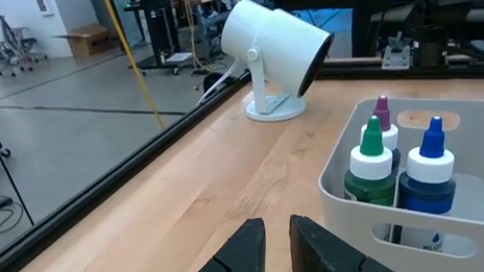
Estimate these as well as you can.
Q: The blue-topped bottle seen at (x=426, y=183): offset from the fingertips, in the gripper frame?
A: 10.7 cm right, 2.9 cm down and 10.2 cm forward
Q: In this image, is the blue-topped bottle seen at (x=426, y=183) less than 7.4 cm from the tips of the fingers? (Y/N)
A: N
